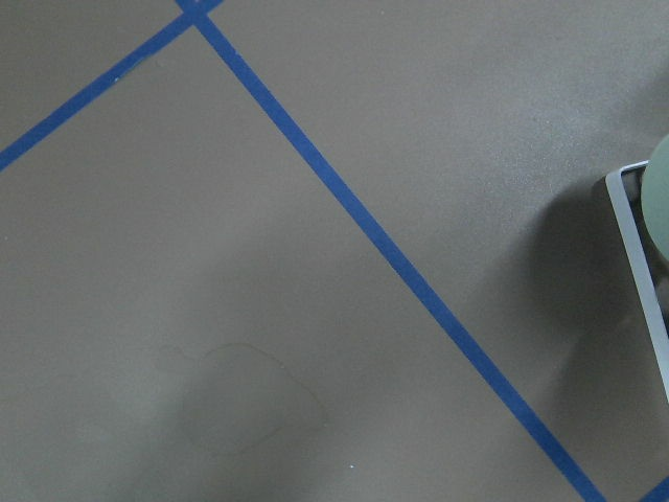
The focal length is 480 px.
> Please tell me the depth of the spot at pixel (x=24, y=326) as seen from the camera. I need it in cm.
29.1
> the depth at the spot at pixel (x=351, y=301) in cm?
28.8
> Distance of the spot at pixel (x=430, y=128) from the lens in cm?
29.3
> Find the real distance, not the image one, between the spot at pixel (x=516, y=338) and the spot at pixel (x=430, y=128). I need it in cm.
13.6
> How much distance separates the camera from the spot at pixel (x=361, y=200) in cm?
29.2
